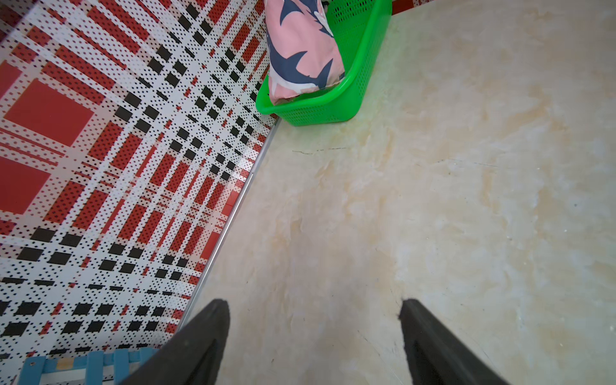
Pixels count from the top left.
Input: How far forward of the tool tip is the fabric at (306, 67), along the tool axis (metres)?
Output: About 0.366 m along the axis.
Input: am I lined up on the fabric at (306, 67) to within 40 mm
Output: No
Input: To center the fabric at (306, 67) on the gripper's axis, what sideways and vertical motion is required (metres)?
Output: Move the gripper 0.006 m left and 0.097 m up.
